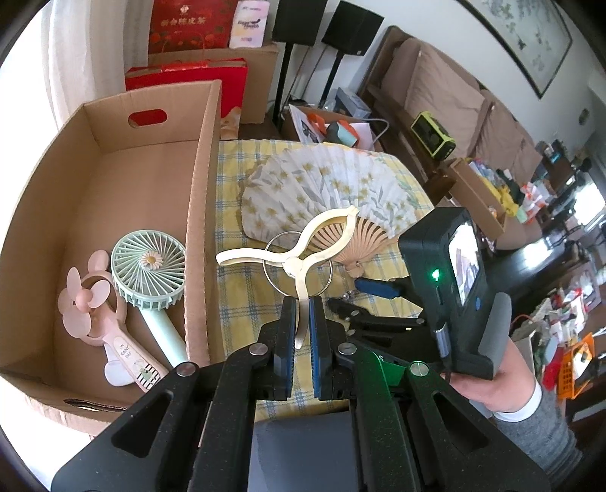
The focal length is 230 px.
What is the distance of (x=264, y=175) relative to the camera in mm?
303

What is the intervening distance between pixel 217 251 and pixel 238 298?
60 mm

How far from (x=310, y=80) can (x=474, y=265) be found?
110.5cm

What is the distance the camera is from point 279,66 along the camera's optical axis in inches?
29.79

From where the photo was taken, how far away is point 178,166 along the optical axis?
0.977 ft

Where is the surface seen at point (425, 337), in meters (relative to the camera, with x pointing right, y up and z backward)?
(0.093, -0.070, -0.148)

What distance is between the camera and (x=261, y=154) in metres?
0.35

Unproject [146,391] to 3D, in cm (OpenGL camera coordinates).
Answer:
(-13.8, -13.1, -14.2)

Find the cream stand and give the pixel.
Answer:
[299, 257]

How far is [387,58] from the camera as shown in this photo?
785 millimetres

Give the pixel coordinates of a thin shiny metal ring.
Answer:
(271, 282)

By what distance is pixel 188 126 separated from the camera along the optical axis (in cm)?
30.5

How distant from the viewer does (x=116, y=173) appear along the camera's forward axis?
0.865 ft

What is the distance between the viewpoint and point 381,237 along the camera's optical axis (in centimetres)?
29.9

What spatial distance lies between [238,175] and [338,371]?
0.30 m

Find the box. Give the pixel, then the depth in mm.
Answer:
(114, 182), 255 mm

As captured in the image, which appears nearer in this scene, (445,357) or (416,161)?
(445,357)

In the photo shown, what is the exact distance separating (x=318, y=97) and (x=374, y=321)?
1.14m

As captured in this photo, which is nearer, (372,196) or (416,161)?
(372,196)
